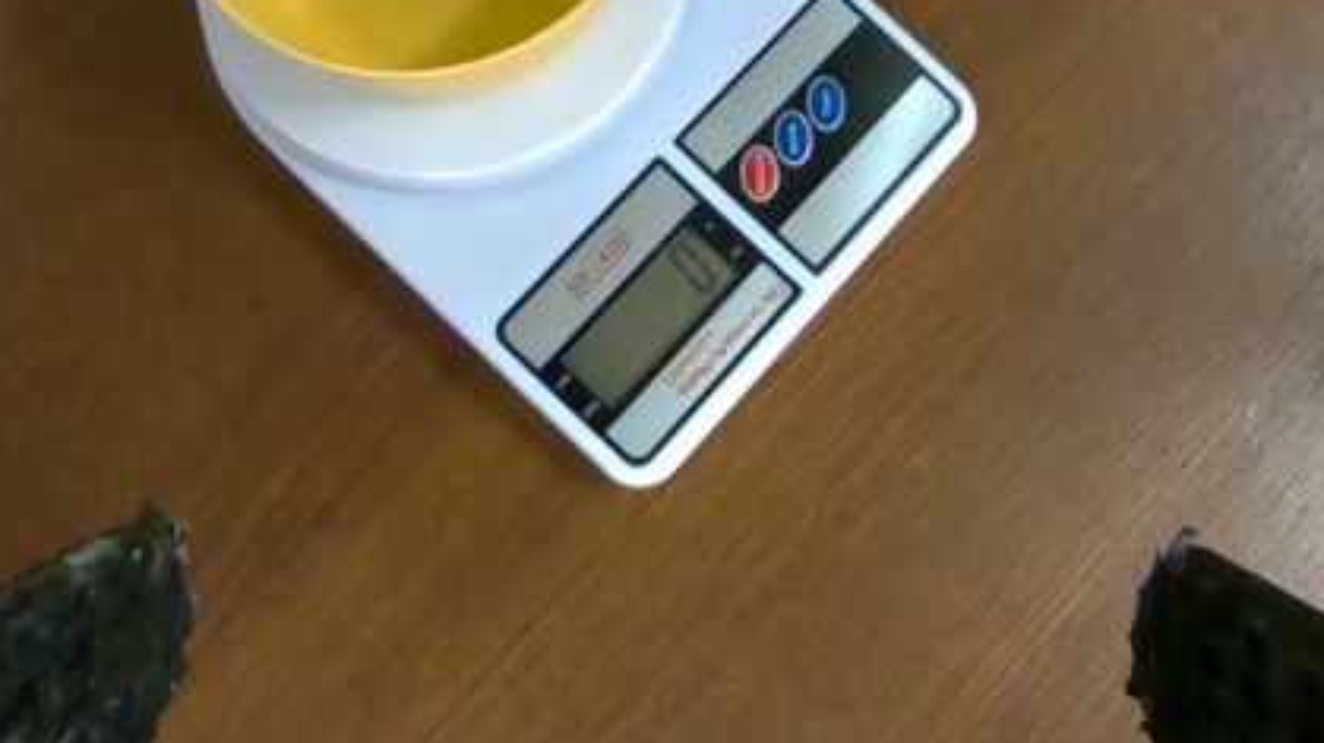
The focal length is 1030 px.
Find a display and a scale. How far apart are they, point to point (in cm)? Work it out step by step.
Display: at (680, 286), depth: about 28.7 cm
Scale: at (630, 210), depth: about 28.9 cm
Offset across the image: about 2.5 cm
Depth offset = 28.9 - 28.7 = 0.2 cm
Straight-line distance = sqrt(offset across the image^2 + depth offset^2) = sqrt(2.5^2 + 0.2^2) = 2.5 cm
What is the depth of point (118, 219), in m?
0.311
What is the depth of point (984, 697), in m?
0.278
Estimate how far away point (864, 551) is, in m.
0.288
